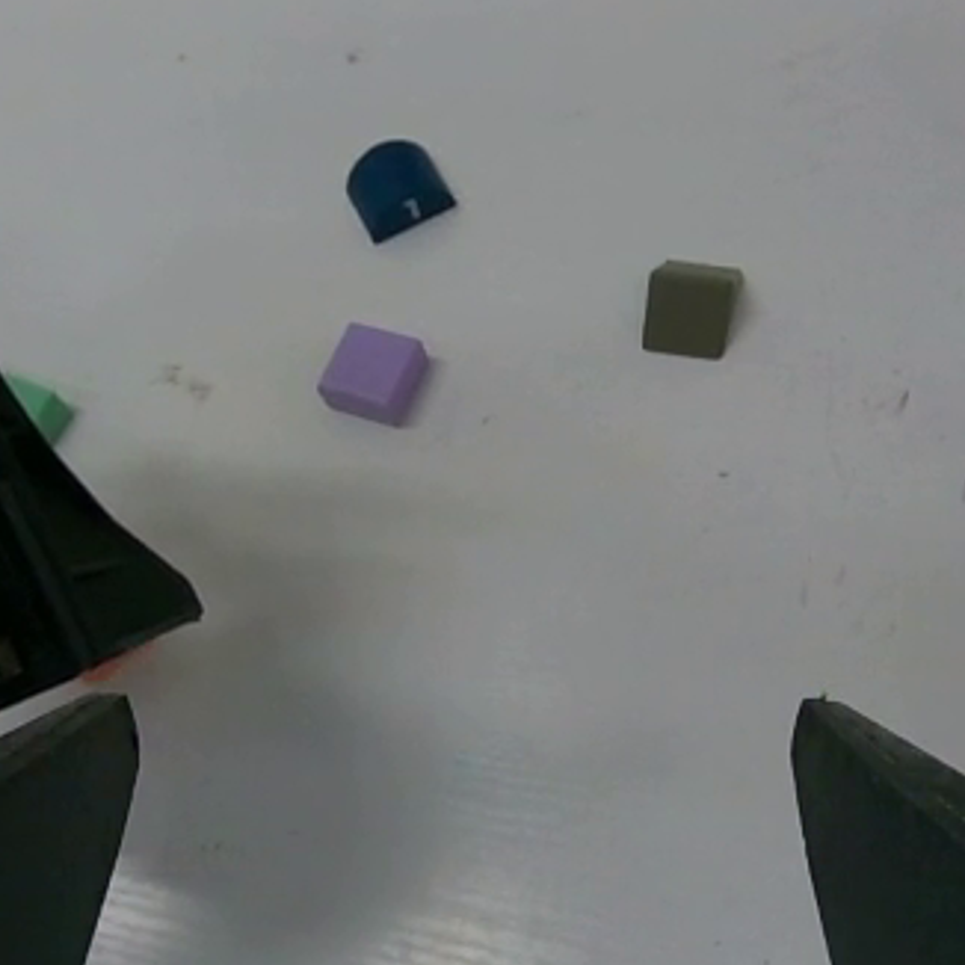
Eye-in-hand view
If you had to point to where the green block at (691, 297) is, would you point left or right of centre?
right
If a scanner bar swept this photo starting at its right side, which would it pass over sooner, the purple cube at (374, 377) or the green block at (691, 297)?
the green block
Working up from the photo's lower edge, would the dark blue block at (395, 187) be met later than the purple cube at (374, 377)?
yes
